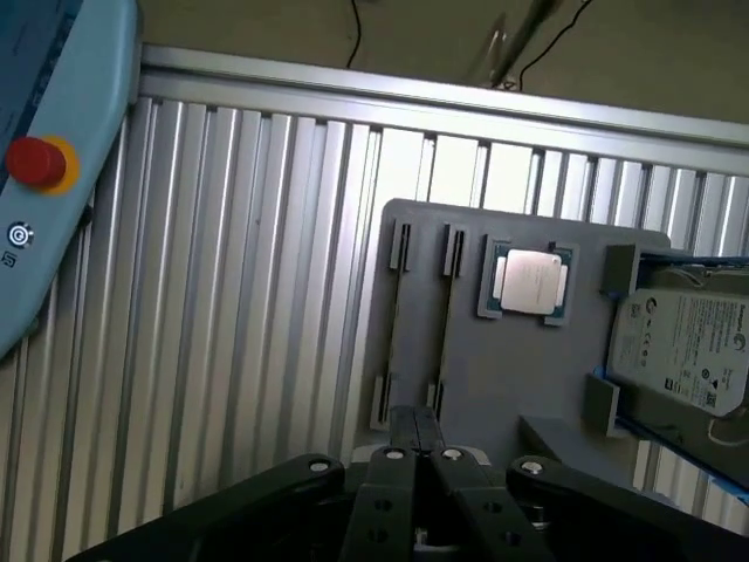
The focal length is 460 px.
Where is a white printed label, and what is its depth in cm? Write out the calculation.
Pixel: (680, 340)
Endpoints: (674, 398), (689, 291)
Apparent size = sqrt((689 - 674)**2 + (398 - 291)**2) = 108 px
Real size ~ 6.0 cm
Depth = focal length * real size / apparent size = 460 * 6.0 / 108 = 25.6 cm
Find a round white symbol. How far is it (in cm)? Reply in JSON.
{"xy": [19, 233], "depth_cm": 29.5}
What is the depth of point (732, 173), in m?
0.333
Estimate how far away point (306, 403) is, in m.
0.340
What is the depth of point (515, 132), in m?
0.331
